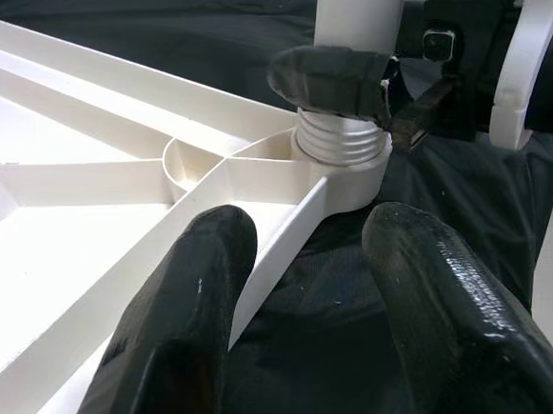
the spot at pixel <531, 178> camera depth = 25 cm
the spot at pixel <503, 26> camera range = 13 cm
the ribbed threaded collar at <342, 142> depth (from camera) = 19 cm
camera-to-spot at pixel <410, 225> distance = 8 cm
